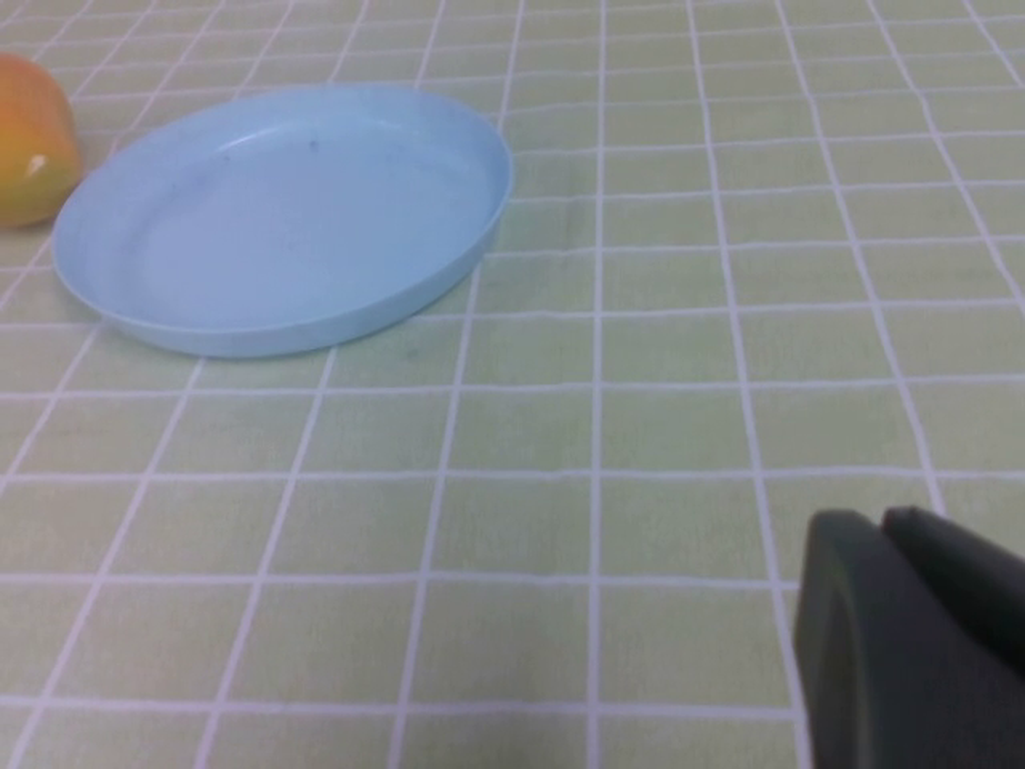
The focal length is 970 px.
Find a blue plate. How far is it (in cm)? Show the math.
Position in the image: (289, 217)
Endpoints: (55, 269), (513, 177)
Size in pixels = √((513 - 55)² + (269 - 177)²) = 467 px
Physical size ≈ 19.1 cm
Distance = focal length · physical size / size in pixels = 970 · 19.1 / 467 = 39.7 cm
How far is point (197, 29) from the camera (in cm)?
62.6
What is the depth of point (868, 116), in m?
0.466
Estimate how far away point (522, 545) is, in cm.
29.0
